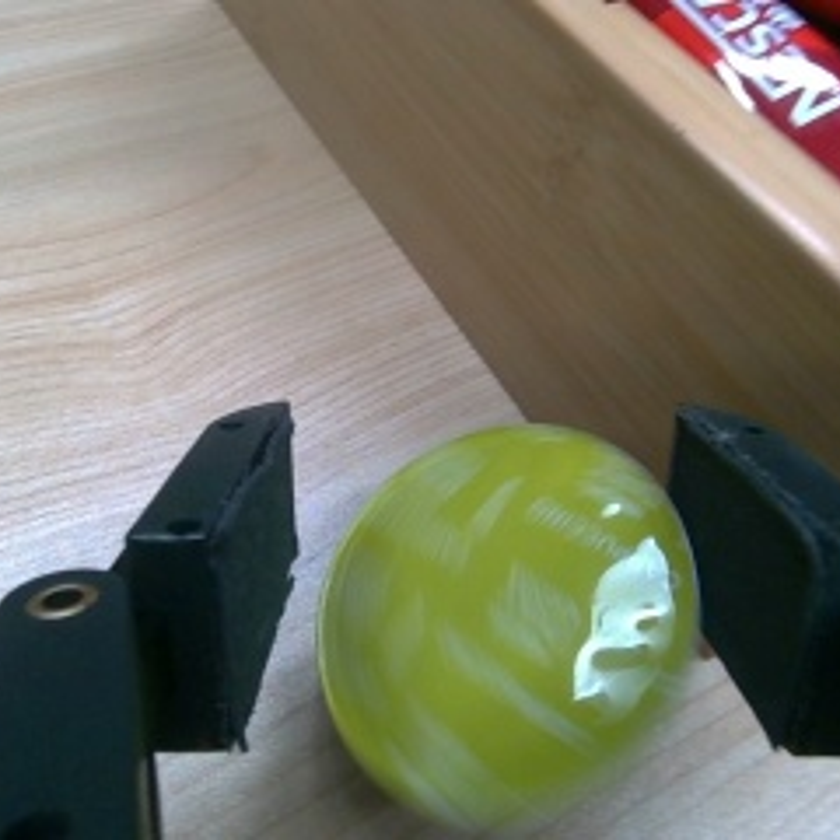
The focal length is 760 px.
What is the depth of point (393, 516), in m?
0.087
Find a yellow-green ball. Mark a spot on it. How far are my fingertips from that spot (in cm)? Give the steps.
Where the fingertips would meet: at (471, 470), depth ~ 11.4 cm
Yellow-green ball: at (505, 614), depth ~ 7.5 cm
Forward = object depth - fingertip depth = 7.5 - 11.4 = -3.9 cm
Right of the fingertips ~ 0.0 cm
Down from the fingertips ~ 1.2 cm
Straight-line distance = sqrt(forward**2 + right**2 + down**2) = sqrt((-3.9)**2 + 0.0**2 + 1.2**2) = 4.1 cm
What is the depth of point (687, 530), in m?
0.089
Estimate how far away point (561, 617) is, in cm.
7.4
